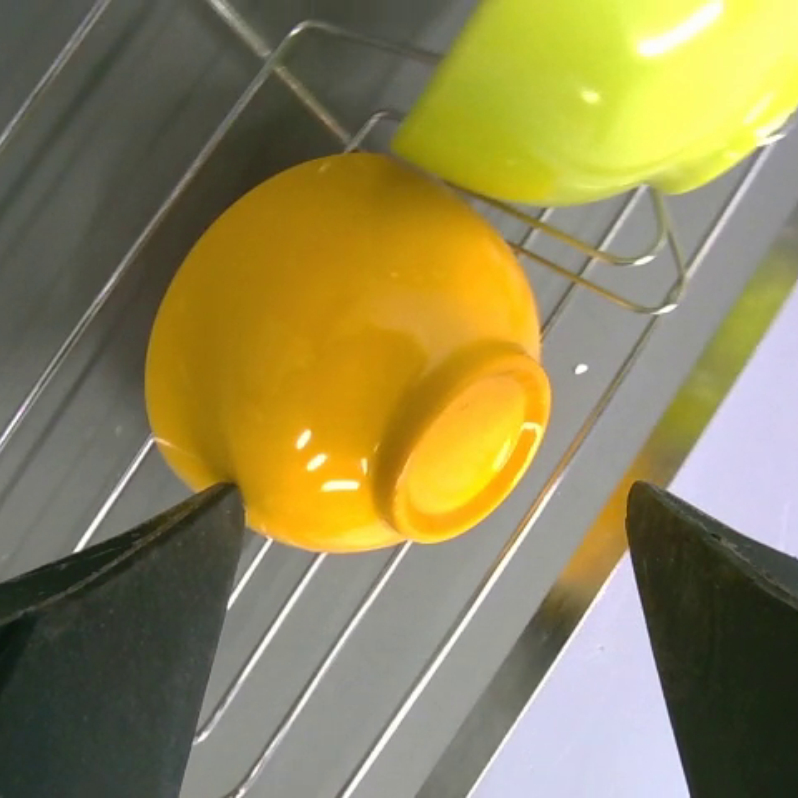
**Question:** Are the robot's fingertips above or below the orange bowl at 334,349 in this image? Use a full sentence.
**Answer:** The robot's fingertips appear below the orange bowl at 334,349 in the image.

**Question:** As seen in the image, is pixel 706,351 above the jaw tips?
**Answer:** Yes.

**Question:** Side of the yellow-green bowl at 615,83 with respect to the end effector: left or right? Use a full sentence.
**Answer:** To bring the tool in line with the yellow-green bowl at 615,83, nudge it right.

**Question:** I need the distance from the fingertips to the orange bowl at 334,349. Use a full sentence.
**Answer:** Measured from the fingertips, the orange bowl at 334,349 is 4.0 centimeters away.

